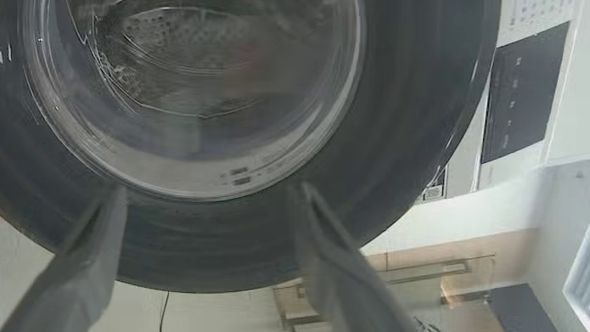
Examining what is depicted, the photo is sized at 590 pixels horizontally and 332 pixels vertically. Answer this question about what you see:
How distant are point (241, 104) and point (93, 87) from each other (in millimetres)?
150

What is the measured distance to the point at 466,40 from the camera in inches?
13.48

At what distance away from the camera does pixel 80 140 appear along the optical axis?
370 millimetres

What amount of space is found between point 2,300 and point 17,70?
45.8 cm

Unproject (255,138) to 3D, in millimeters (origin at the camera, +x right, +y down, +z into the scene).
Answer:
(-40, -26, 426)

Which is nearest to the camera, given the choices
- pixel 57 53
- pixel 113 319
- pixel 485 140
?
pixel 57 53

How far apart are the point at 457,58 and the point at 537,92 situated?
0.152 meters

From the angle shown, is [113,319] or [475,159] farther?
[113,319]

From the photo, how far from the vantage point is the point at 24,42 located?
0.308 m

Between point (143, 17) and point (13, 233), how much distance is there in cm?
32.0

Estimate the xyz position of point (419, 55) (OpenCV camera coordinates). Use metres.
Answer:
(0.098, -0.089, 0.363)

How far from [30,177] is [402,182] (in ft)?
1.089

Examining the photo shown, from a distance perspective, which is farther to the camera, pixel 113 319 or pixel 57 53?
pixel 113 319

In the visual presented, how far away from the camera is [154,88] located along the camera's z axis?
0.409m

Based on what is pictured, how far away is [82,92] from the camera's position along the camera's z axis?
1.221ft

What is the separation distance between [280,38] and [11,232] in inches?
15.57

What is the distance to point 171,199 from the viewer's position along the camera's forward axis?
1.301 ft

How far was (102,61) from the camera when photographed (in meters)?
0.378

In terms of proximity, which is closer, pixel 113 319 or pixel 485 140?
pixel 485 140

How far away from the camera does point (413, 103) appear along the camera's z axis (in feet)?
1.244

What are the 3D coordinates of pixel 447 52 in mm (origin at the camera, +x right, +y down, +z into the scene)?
(116, -89, 352)

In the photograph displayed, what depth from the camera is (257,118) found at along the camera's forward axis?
0.426 m

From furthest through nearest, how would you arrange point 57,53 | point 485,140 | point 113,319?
point 113,319
point 485,140
point 57,53
